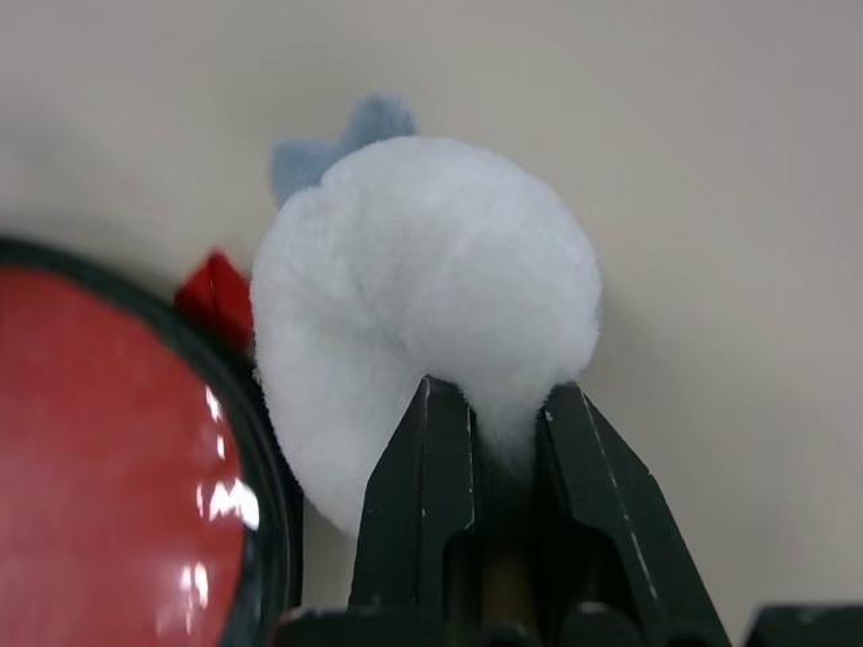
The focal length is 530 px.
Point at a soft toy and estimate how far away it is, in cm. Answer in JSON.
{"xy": [418, 256], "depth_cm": 8.3}
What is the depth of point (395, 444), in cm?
6.9
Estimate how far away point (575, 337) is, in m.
0.079
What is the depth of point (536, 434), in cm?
7.7
